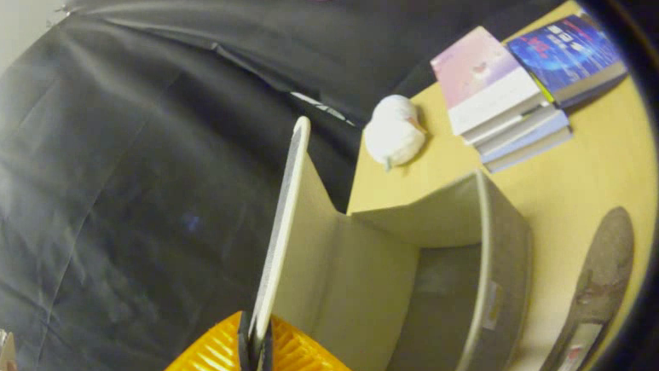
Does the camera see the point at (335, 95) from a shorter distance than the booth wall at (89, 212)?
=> no
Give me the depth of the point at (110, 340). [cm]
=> around 44.0 cm
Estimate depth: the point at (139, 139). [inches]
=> around 25.8 in
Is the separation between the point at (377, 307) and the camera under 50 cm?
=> yes
